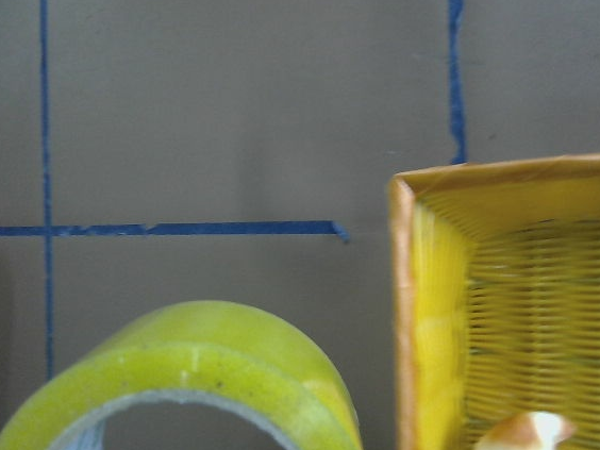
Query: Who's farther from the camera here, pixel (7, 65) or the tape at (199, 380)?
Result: pixel (7, 65)
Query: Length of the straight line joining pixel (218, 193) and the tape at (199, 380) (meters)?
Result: 0.305 m
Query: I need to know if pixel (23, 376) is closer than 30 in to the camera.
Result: yes
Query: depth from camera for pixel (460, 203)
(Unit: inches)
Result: 10.9 in
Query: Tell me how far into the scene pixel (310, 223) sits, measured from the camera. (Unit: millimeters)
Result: 372 mm
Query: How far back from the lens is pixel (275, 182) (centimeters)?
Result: 38.4 cm
